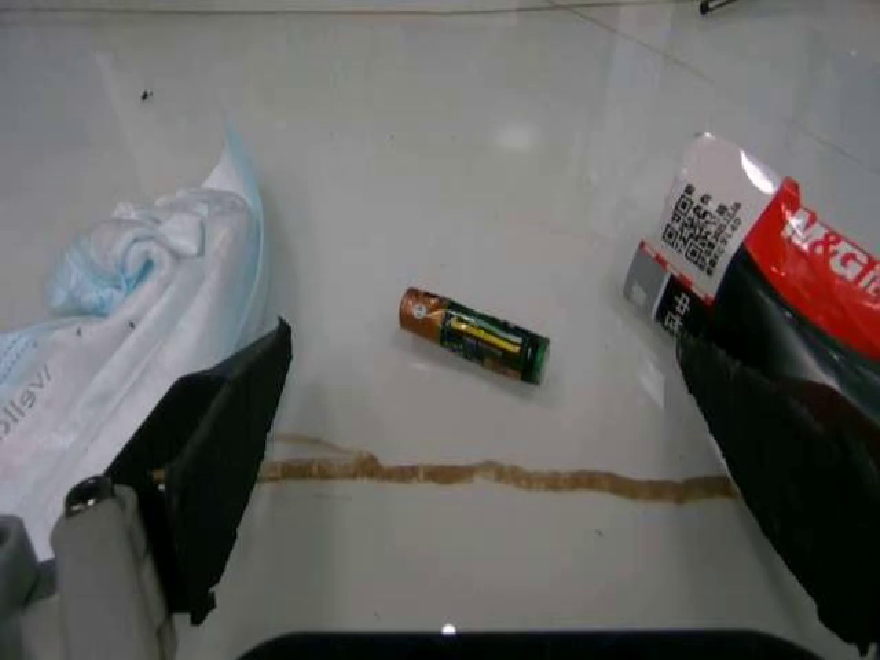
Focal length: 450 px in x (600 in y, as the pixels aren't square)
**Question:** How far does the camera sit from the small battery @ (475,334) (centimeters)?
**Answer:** approximately 12.0 cm

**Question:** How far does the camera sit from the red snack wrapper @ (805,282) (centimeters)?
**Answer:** approximately 9.0 cm

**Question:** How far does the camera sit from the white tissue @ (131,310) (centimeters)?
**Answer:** approximately 12.7 cm

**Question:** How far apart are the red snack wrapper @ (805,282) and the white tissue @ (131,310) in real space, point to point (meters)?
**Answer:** approximately 0.168 m

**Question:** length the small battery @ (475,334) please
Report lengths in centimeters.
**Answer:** approximately 4.2 cm

